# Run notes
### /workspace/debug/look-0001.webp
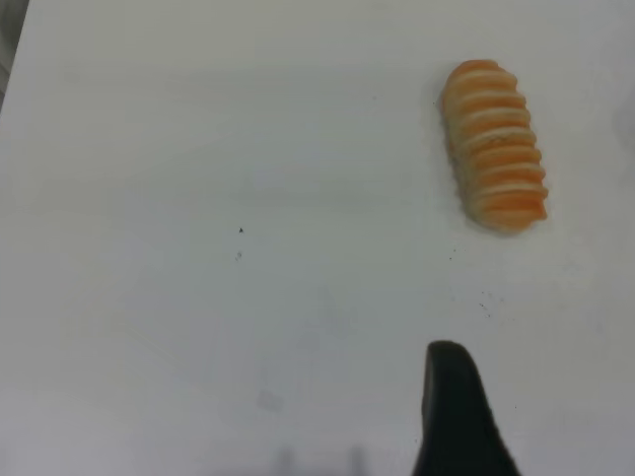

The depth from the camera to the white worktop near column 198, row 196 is 0.496 meters.
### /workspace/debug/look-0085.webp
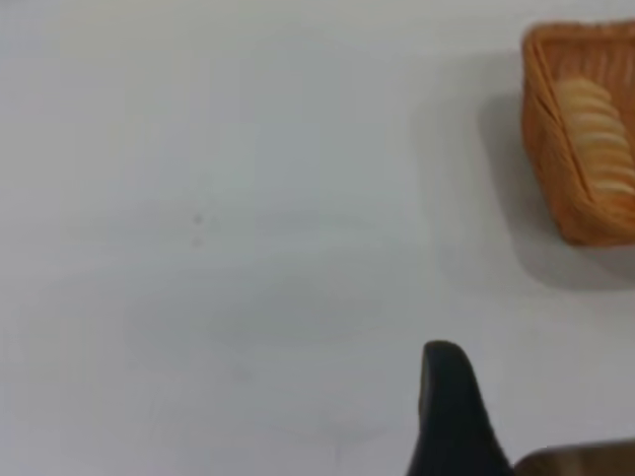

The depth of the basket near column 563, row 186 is 0.447 meters.
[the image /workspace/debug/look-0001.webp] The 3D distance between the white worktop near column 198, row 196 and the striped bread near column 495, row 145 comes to 0.234 meters.
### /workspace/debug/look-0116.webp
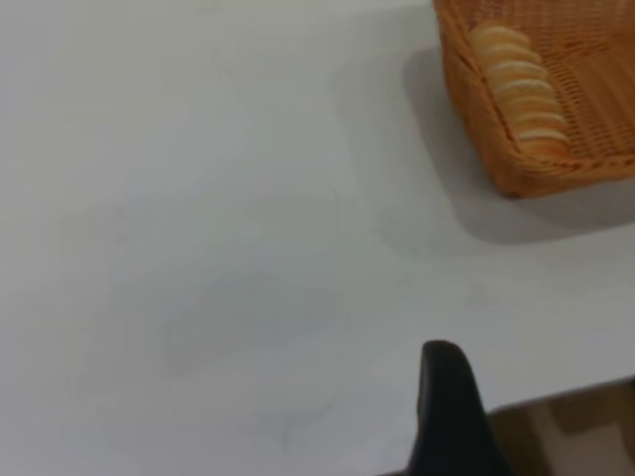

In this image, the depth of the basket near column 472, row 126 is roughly 0.485 meters.
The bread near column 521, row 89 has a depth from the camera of 0.472 meters.
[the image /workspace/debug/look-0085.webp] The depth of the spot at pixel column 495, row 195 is 0.525 meters.
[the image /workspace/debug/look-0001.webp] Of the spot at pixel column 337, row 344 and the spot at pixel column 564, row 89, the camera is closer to the spot at pixel column 337, row 344.
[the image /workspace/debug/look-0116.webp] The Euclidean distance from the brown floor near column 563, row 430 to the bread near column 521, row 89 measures 0.247 meters.
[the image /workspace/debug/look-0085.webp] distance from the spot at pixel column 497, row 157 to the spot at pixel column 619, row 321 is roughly 0.169 meters
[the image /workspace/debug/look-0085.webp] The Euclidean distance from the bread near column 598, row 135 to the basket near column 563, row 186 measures 0.068 meters.
